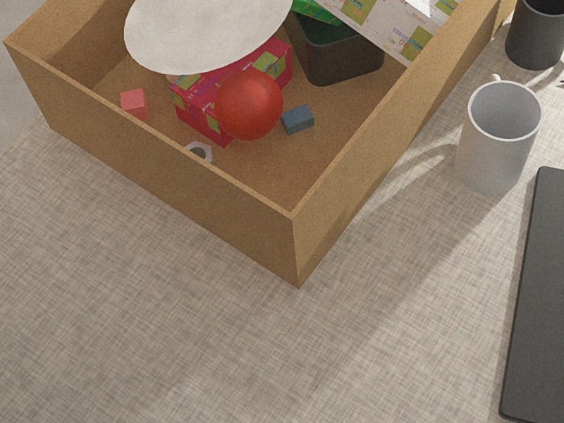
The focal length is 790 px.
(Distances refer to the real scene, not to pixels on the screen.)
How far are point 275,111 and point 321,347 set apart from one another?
0.884 ft

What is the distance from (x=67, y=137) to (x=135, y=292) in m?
0.240

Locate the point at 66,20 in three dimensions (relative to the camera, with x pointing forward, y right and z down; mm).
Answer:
(946, -257, -229)

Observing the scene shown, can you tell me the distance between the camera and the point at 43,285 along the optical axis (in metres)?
0.926

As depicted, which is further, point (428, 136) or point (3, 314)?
point (428, 136)

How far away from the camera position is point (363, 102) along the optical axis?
1.020 m

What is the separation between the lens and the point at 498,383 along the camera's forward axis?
2.752 feet

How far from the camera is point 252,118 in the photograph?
34.89 inches

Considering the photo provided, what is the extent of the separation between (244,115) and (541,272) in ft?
1.231

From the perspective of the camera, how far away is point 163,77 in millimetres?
1059

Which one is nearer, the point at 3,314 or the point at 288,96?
the point at 3,314

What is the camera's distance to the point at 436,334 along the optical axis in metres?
0.869

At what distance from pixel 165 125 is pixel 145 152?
0.157m

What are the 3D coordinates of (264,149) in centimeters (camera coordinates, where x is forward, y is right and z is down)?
(99.5, -2.2, -7.8)

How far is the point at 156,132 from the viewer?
81.3cm

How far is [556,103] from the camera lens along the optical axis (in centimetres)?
100.5

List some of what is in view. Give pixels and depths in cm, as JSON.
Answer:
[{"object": "block", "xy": [297, 119], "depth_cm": 99.0}, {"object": "mug", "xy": [500, 119], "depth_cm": 94.5}, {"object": "cube", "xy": [135, 103], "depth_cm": 100.4}]

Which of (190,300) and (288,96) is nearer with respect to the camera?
(190,300)
